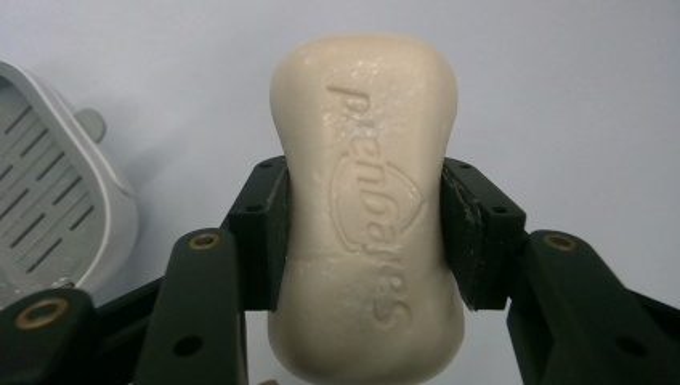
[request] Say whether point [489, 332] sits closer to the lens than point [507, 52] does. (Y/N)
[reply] Y
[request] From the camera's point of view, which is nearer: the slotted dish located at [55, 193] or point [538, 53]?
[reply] the slotted dish located at [55, 193]
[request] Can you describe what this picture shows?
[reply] A dark gripper holds a cream-coloured bar of soap above a pale surface, with a grey slotted dish off to the left.
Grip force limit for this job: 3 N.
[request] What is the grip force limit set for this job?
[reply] The grip force limit is 3 N.
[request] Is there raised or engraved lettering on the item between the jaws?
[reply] Yes, lettering is marked on its face.
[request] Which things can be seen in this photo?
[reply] Bar of soap, gripper jaws, slotted dish
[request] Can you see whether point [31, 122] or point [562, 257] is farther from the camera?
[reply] point [31, 122]
